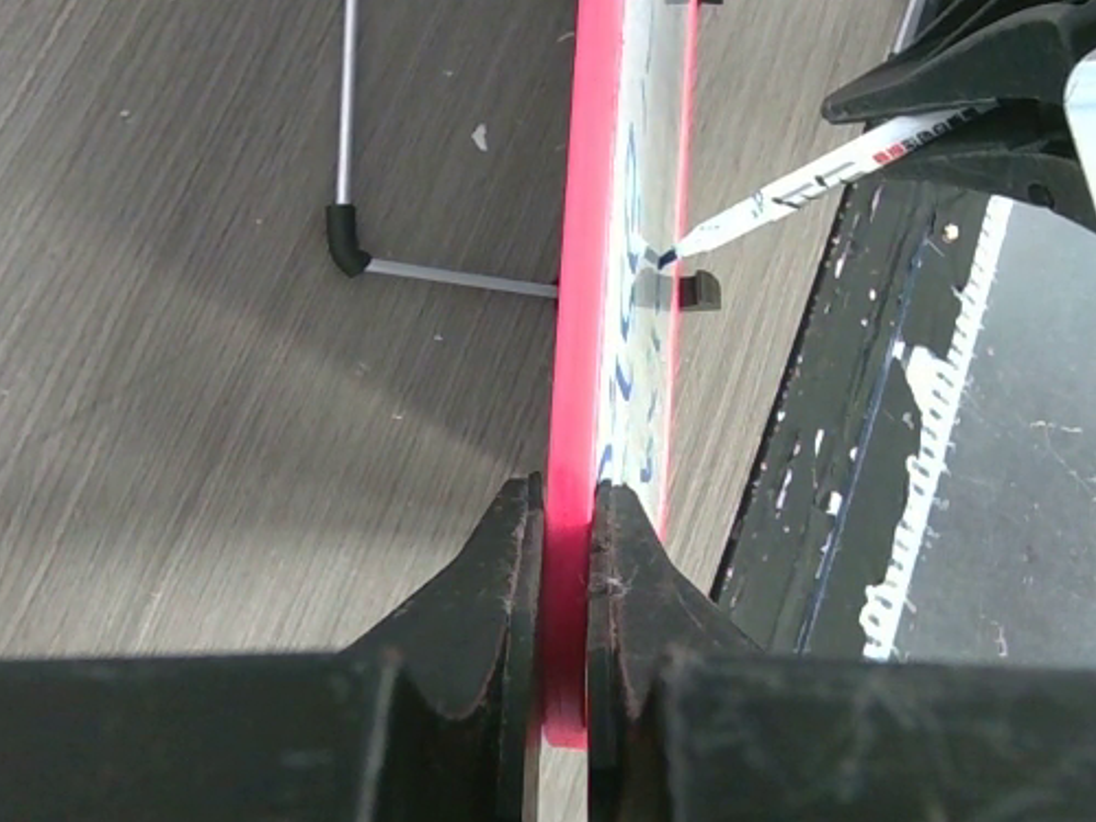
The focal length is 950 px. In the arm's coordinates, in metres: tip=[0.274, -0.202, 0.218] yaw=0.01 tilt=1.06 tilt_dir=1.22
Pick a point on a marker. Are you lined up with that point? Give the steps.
Marker: at (906, 132)
Where the gripper would land if lowered vertically: (244, 481)
Offset right in the image ≈ 0.133 m
Offset up in the image ≈ 0.097 m
Image right, in the arm's axes = (cos(yaw), sin(yaw)) = (cos(0.01), sin(0.01)) = (1.000, 0.010)
Image up, in the arm's axes = (-sin(yaw), cos(yaw)) = (-0.010, 1.000)
Move = offset right × image right + offset up × image up = 0.133 × (1.000, 0.010) + 0.097 × (-0.010, 1.000) = (0.132, 0.098) m
Goal = tip + move = (0.274, -0.202) + (0.132, 0.098) = (0.406, -0.104) m
Distance to move = √(0.132² + 0.098²) = 0.164 m
Lined up (within 0.02 m)? 0.164 ≥ 0.02, so no
